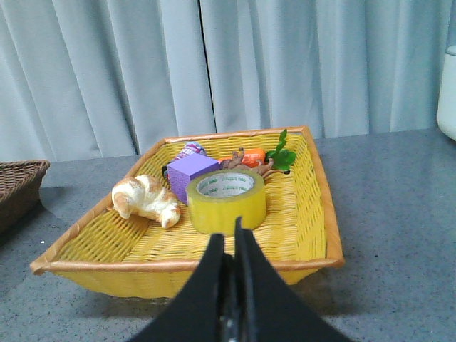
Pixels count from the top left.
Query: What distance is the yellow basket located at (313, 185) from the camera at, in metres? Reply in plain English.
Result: The distance between the lens and the yellow basket located at (313, 185) is 0.443 m.
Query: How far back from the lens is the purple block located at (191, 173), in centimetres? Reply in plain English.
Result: The distance between the lens and the purple block located at (191, 173) is 51.8 cm.
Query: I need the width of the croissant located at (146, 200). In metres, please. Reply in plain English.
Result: The width of the croissant located at (146, 200) is 0.058 m.
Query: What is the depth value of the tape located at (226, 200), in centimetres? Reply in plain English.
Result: Relative to the camera, the tape located at (226, 200) sits at a depth of 44.6 cm.
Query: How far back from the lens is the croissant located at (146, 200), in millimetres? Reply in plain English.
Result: The croissant located at (146, 200) is at a depth of 487 mm.
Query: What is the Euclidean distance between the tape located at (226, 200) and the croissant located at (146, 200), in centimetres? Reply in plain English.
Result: The croissant located at (146, 200) lies at a distance from the tape located at (226, 200) of about 11.9 cm.
